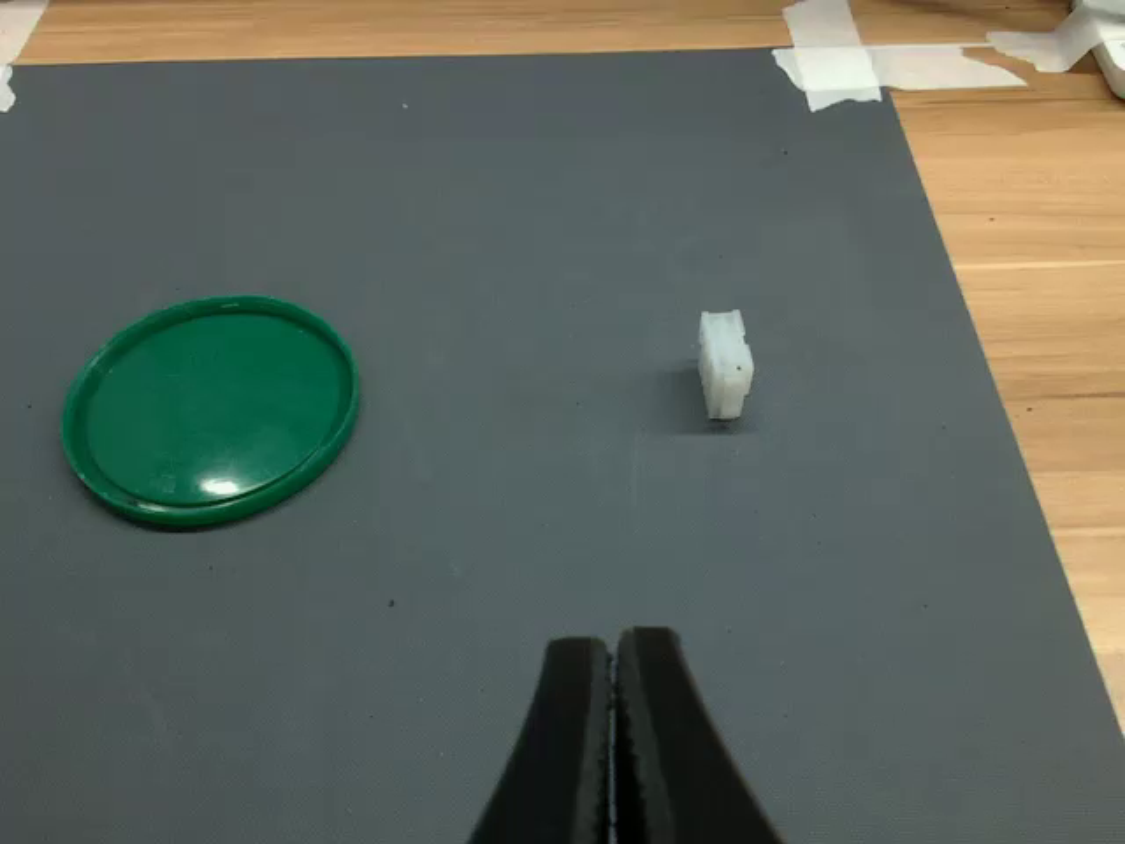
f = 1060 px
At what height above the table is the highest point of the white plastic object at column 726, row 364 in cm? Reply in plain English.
It reaches 2.3 cm.
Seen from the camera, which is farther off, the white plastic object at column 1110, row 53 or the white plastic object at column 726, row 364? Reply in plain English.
The white plastic object at column 1110, row 53 lies farther out.
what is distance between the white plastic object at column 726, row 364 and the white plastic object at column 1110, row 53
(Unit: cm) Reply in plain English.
My estimate is 24.4 cm.
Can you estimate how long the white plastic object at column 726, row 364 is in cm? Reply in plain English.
Best guess, 3.2 cm.
